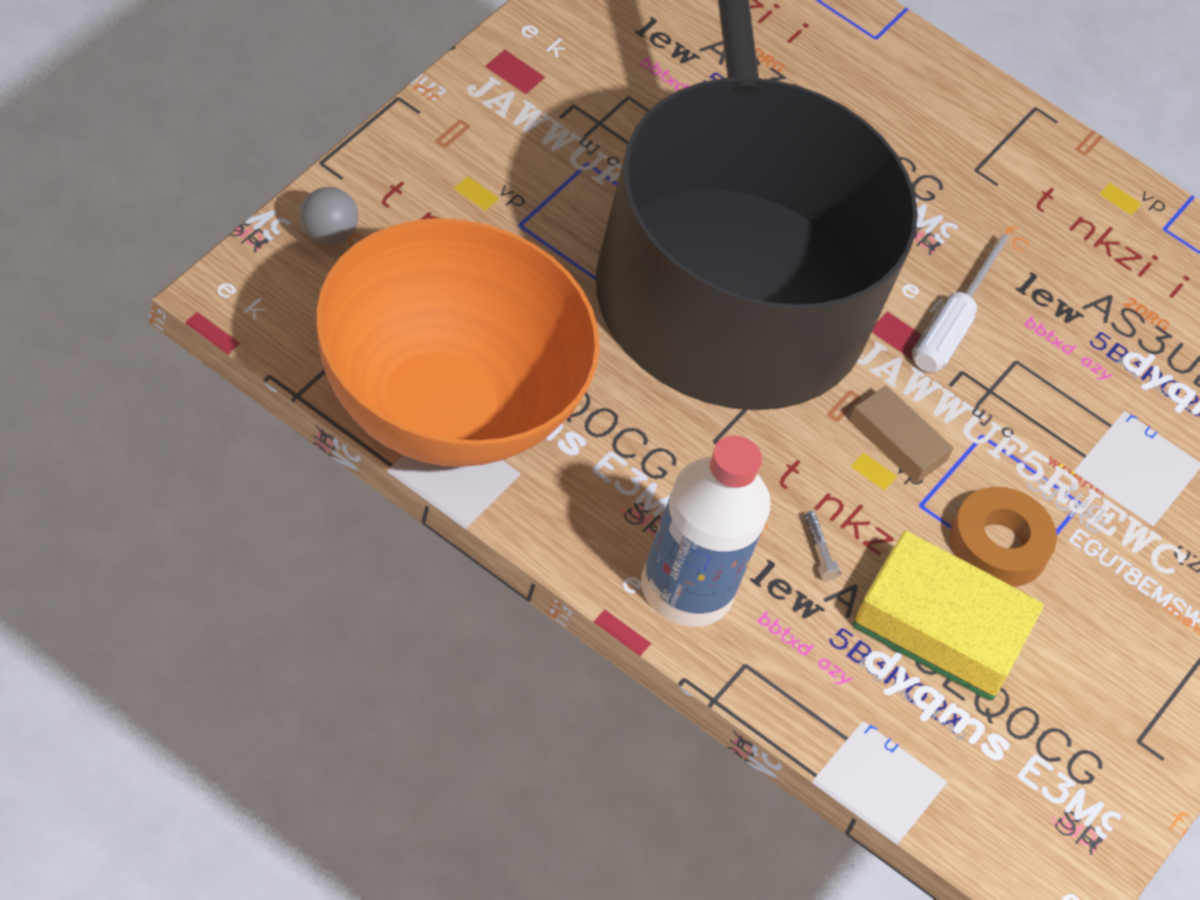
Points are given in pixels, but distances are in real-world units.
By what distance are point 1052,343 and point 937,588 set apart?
0.269m

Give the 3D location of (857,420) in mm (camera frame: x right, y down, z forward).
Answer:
(173, -20, 2111)

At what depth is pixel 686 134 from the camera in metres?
2.154

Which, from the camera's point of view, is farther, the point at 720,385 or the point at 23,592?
the point at 23,592

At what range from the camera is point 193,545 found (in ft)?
8.802

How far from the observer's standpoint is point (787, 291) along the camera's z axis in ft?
7.123

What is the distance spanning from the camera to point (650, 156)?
2.144 meters

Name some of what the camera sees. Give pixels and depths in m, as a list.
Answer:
- pot (754, 231): 2.198 m
- bowl (455, 340): 2.086 m

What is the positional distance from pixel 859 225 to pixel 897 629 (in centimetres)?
32.3

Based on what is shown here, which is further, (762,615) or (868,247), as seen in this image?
(868,247)

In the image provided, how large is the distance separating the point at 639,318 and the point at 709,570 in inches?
8.54

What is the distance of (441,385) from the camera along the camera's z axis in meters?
2.065

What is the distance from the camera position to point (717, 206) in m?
2.205

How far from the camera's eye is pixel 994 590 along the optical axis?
2.015m

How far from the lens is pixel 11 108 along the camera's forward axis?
9.614 feet

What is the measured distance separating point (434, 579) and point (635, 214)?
742 millimetres

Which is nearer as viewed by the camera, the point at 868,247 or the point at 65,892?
the point at 868,247

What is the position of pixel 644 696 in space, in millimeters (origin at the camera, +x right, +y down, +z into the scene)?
(38, 211, 2680)
